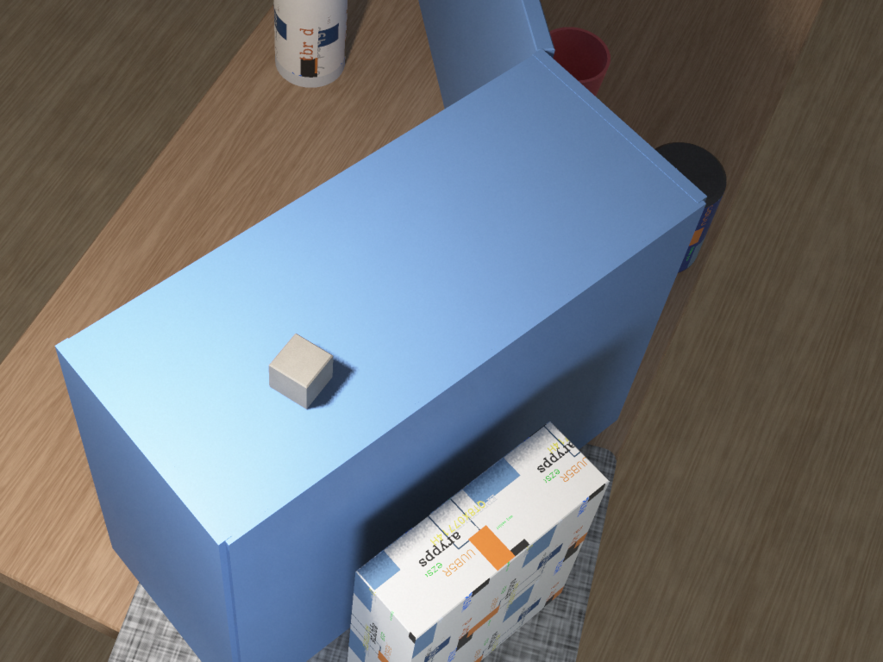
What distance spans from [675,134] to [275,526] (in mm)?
726

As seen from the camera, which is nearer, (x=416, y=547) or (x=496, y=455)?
(x=416, y=547)

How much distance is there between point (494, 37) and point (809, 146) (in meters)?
1.62

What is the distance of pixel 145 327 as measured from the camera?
0.87m

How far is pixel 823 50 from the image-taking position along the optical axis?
2.76m

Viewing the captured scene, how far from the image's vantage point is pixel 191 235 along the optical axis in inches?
50.55

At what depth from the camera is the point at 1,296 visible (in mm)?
2306

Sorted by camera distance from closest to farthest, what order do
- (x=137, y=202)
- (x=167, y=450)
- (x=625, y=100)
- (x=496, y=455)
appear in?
(x=167, y=450) < (x=496, y=455) < (x=137, y=202) < (x=625, y=100)

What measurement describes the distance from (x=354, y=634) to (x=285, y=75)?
2.010ft

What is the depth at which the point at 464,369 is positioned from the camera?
87.2cm

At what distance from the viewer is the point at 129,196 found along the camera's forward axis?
4.267 ft

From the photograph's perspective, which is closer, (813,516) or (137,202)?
(137,202)

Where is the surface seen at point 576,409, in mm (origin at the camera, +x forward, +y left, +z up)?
(1104, -105, -61)

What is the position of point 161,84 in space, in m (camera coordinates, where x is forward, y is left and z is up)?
(2.570, 0.509, 0.450)

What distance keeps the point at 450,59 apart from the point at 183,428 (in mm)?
606

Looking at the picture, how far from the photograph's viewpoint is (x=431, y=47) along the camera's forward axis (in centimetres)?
141.5

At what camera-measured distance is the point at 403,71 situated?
1410 millimetres

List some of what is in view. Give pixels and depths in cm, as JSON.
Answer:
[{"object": "block", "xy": [300, 371], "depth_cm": 83.0}]
